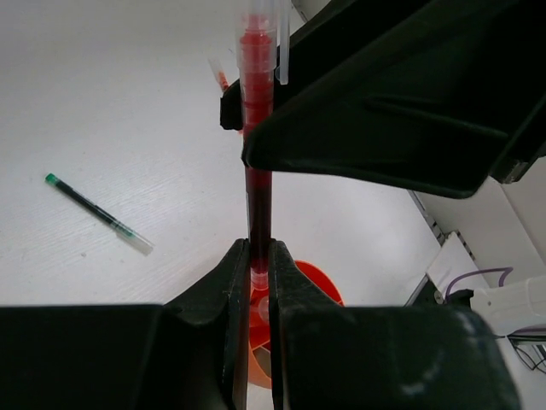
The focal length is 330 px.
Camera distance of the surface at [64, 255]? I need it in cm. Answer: About 36.0 cm.
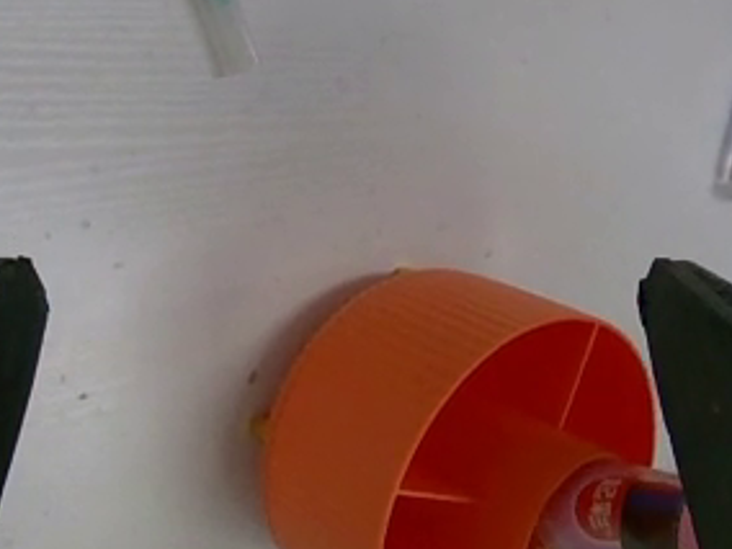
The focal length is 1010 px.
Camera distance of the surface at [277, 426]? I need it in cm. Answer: About 39.9 cm.
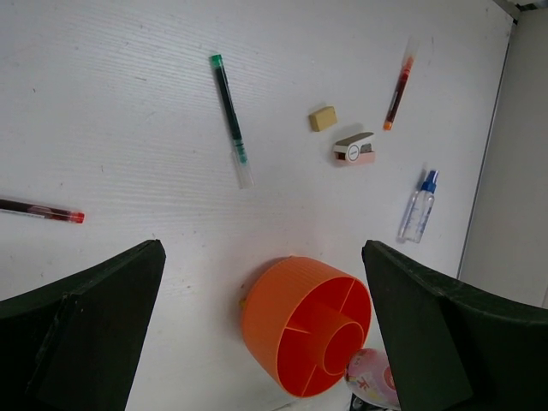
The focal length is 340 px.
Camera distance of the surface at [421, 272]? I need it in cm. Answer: About 10.1 cm.
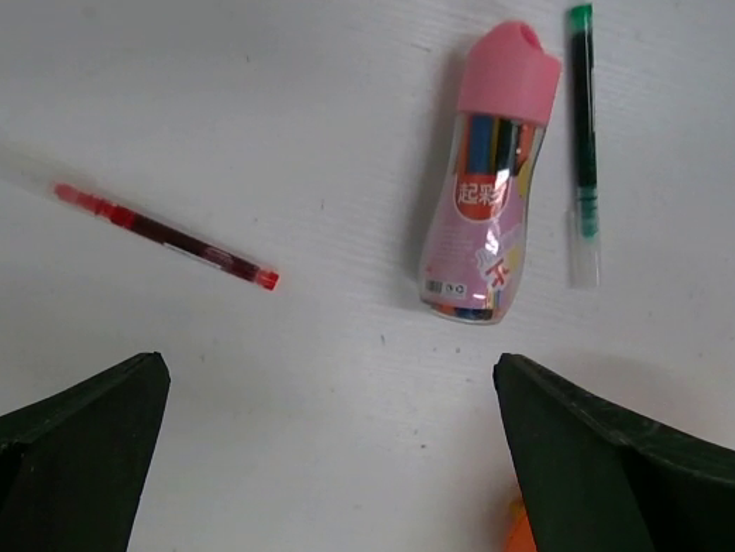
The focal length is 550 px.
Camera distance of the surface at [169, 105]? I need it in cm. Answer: About 26.1 cm.
